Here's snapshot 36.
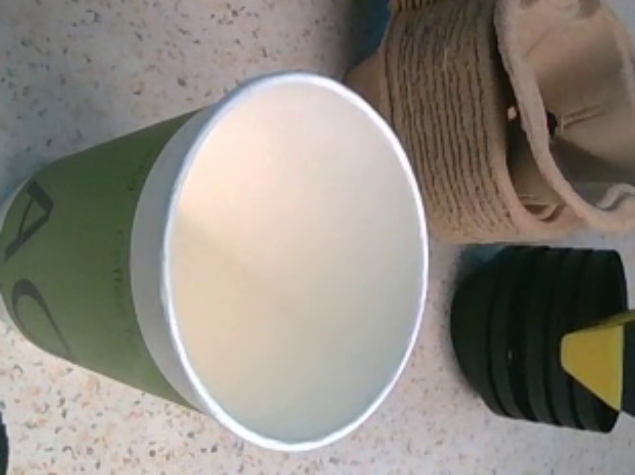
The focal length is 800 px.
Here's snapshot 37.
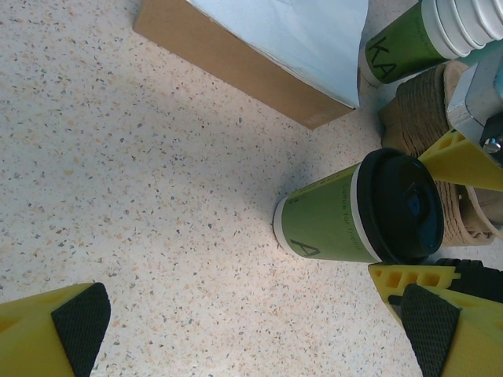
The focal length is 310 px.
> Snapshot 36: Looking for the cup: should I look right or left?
Left
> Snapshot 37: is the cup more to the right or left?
Right
